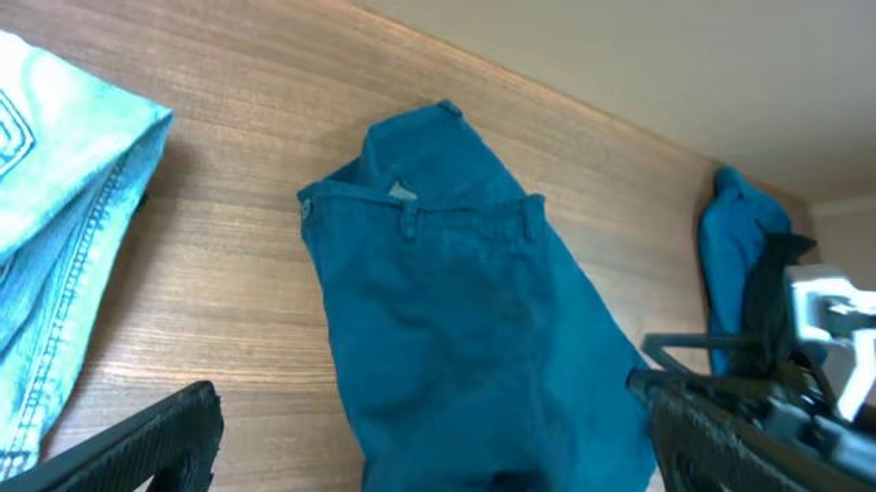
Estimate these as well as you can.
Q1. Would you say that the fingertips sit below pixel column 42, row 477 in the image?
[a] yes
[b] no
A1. [b]

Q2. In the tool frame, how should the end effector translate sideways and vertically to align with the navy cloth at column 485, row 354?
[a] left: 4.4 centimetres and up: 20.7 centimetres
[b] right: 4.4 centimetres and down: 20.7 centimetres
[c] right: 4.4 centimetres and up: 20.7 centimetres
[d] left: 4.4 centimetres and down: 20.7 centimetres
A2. [b]

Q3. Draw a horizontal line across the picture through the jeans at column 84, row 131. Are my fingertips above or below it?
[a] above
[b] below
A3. [b]

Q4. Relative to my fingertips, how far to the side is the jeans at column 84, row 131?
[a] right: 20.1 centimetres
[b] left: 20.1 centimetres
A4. [b]

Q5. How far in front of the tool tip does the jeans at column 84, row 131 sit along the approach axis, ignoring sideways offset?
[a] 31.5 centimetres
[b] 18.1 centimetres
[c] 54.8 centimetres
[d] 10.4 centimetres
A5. [b]

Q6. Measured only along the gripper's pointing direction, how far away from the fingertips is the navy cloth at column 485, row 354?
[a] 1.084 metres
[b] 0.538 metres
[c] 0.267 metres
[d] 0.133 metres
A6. [c]

